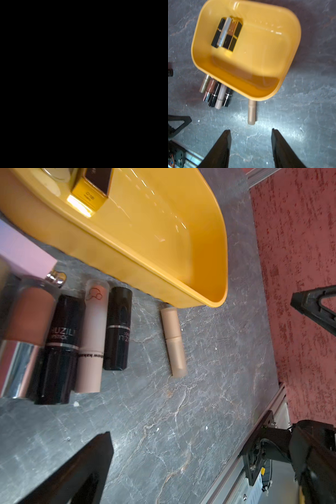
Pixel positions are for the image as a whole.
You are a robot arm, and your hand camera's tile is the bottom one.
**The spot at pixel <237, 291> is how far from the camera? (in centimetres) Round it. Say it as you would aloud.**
Forty-five centimetres

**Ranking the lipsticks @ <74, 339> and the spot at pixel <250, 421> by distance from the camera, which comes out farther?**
The spot at pixel <250, 421>

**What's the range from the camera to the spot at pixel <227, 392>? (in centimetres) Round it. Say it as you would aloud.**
Thirty-five centimetres

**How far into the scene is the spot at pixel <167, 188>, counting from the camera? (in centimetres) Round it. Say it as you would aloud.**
Twenty-six centimetres

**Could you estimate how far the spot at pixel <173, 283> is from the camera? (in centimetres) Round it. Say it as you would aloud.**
Eighteen centimetres

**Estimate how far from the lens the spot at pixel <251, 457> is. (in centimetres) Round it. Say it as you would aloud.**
Thirty-six centimetres

